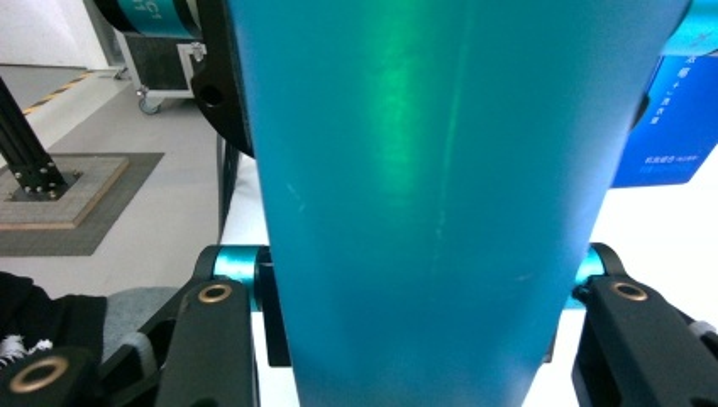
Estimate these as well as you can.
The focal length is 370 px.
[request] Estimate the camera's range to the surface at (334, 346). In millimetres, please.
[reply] 67 millimetres.
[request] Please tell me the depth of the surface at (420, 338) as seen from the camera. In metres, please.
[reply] 0.062 metres.
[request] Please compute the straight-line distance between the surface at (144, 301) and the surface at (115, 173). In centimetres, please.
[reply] 140.6 centimetres.
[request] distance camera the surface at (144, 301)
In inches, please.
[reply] 13.3 inches.
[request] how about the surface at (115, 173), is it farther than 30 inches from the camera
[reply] Yep.
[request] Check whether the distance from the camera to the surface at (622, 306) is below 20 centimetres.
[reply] Yep.
